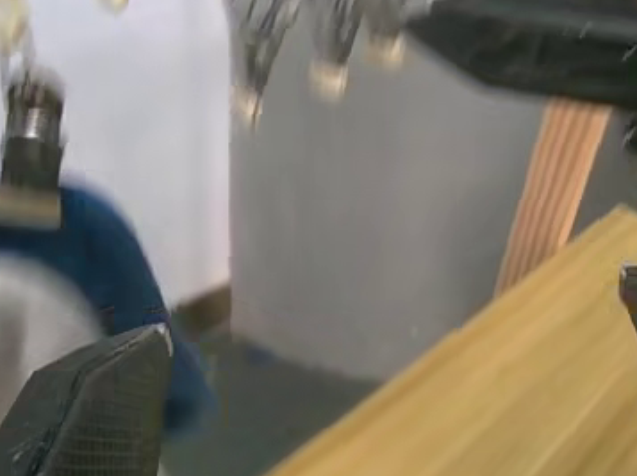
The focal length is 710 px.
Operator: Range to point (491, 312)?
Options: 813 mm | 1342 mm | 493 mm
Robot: 493 mm
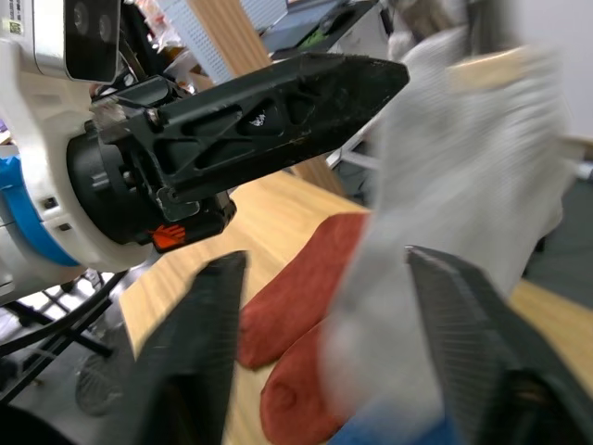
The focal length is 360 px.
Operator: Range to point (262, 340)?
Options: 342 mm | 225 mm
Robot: 342 mm
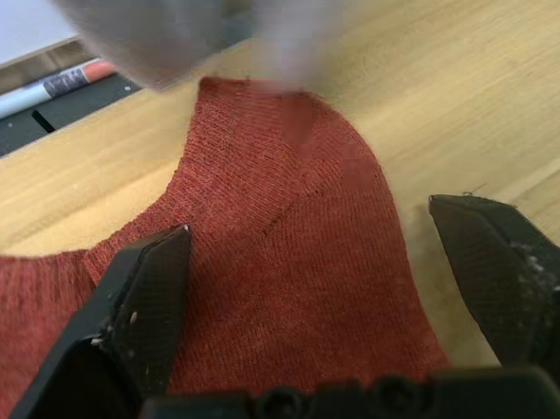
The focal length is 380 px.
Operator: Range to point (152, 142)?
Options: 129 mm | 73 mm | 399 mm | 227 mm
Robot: 129 mm
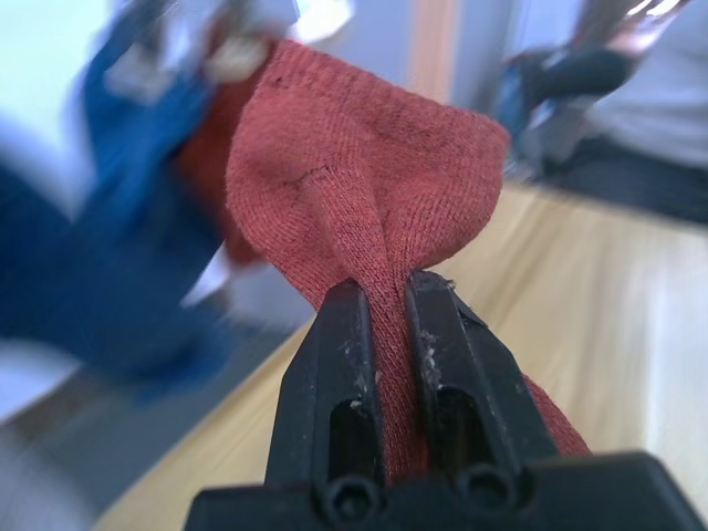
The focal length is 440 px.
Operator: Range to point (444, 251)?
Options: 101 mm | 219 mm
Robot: 101 mm
